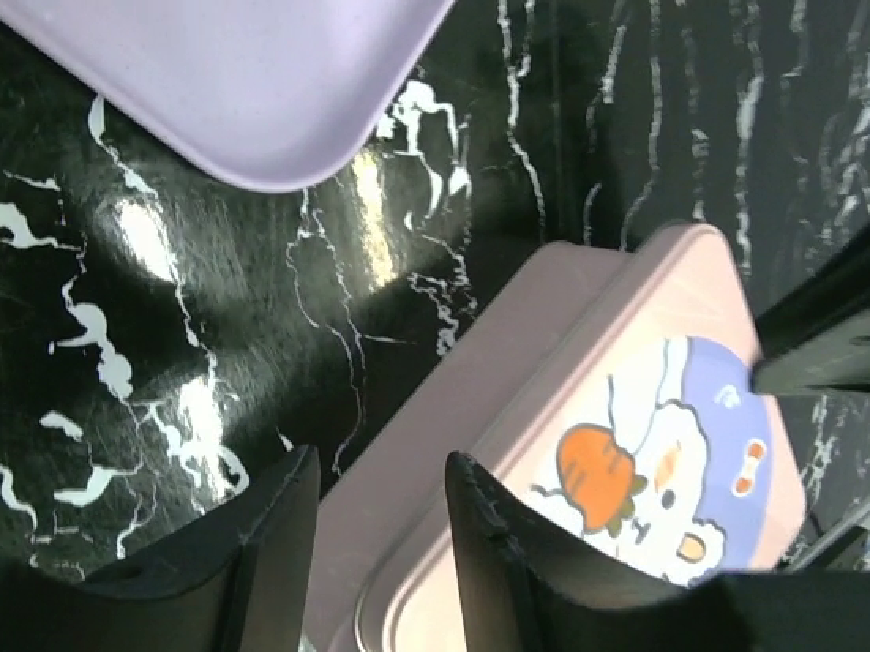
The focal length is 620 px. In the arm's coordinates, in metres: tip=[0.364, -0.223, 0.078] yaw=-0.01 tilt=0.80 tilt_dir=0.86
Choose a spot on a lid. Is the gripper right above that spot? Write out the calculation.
Lid: pixel (267, 90)
Spot straight below the gripper: (277, 396)
Offset right in the image ≈ -0.004 m
Offset up in the image ≈ 0.090 m
Image right, in the arm's axes = (cos(yaw), sin(yaw)) = (cos(-0.01), sin(-0.01)) = (1.000, -0.010)
Image up, in the arm's axes = (-sin(yaw), cos(yaw)) = (0.010, 1.000)
Move = offset right × image right + offset up × image up = -0.004 × (1.000, -0.010) + 0.090 × (0.010, 1.000) = (-0.003, 0.090) m
New position = tip + move = (0.364, -0.223) + (-0.003, 0.090) = (0.361, -0.133) m
Distance to move = √((-0.003)² + 0.090²) = 0.090 m
Lined up (within 0.02 m)? 0.090 ≥ 0.02, so no
